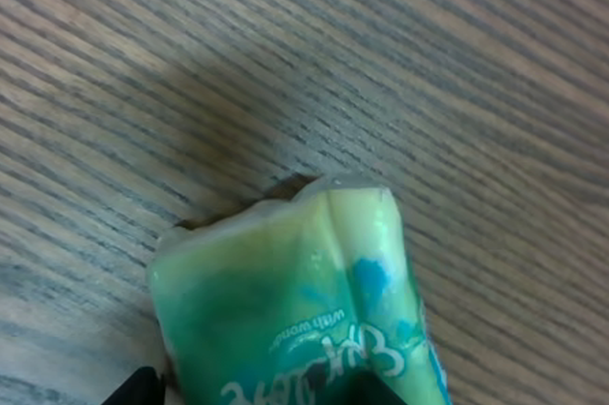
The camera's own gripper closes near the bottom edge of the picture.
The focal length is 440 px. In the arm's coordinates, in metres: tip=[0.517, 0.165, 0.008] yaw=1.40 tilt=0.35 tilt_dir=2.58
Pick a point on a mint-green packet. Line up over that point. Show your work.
Mint-green packet: at (287, 296)
Where the gripper would land: (268, 393)
Offset right in the image ≈ 0.002 m
Offset up in the image ≈ 0.024 m
Image right, in the arm's axes = (cos(yaw), sin(yaw)) = (cos(1.40), sin(1.40)) = (0.170, 0.985)
Image up, in the arm's axes = (-sin(yaw), cos(yaw)) = (-0.985, 0.170)
Move = offset right * image right + offset up * image up = 0.002 * (0.170, 0.985) + 0.024 * (-0.985, 0.170) = (-0.023, 0.006) m
New position = tip + move = (0.517, 0.165) + (-0.023, 0.006) = (0.494, 0.171) m
Distance to move = sqrt((-0.023)^2 + 0.006^2) = 0.024 m
Already lined up (within 0.02 m)? 0.024 >= 0.02, so no
